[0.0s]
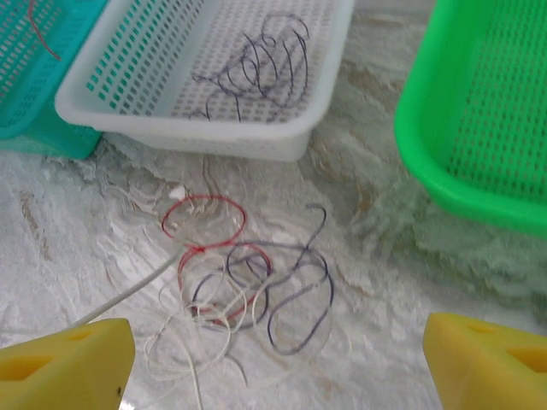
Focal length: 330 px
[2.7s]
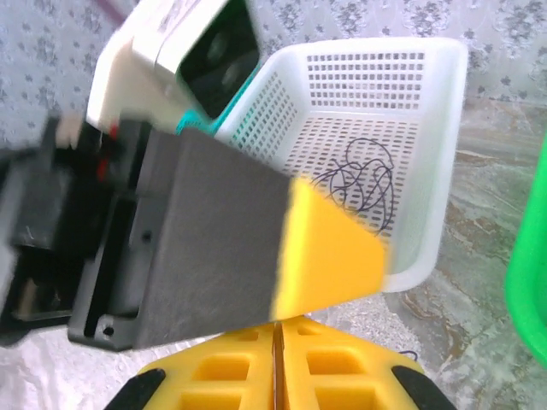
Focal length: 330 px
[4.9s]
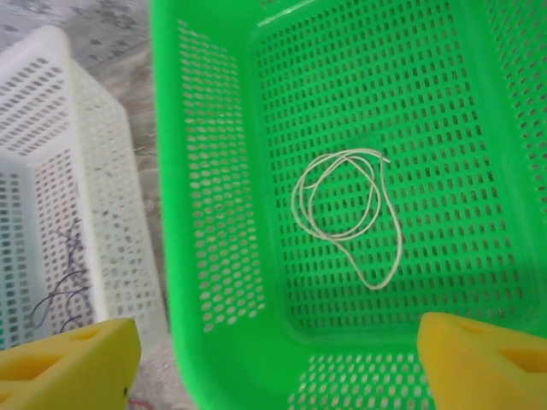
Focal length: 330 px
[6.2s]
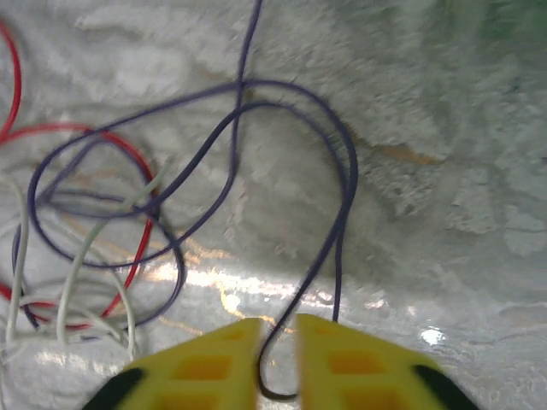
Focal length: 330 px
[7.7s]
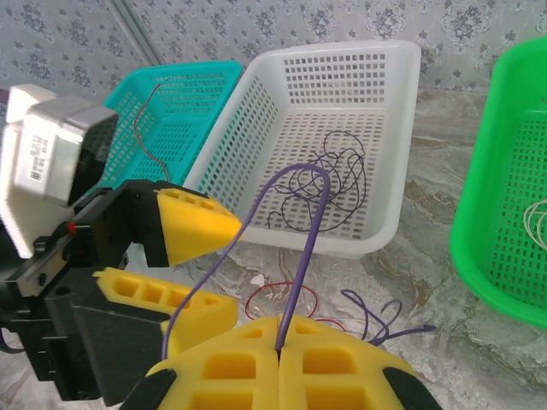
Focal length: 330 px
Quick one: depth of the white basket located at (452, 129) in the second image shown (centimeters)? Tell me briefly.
Maybe 32.0 centimetres.
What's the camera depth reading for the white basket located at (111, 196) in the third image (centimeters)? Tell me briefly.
Estimated at 29.4 centimetres.
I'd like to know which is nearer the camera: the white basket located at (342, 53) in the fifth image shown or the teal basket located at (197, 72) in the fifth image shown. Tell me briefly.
The white basket, it seems.
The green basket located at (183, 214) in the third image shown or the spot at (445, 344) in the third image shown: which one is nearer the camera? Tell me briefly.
The spot at (445, 344) in the third image shown, it seems.
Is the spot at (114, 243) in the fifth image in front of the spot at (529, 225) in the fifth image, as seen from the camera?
Yes.
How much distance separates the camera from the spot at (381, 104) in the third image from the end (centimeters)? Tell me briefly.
I'd estimate 27.2 centimetres.
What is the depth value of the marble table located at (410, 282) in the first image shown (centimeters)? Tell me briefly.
The marble table located at (410, 282) in the first image shown sits about 27.7 centimetres away.
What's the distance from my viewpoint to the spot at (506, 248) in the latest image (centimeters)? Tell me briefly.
37.4 centimetres.
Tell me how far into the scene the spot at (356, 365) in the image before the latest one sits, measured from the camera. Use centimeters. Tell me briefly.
About 7.3 centimetres from the camera.
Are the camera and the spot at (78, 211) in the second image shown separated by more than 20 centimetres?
No.
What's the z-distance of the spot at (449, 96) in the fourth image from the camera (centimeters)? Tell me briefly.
It's roughly 9.3 centimetres from the lens.
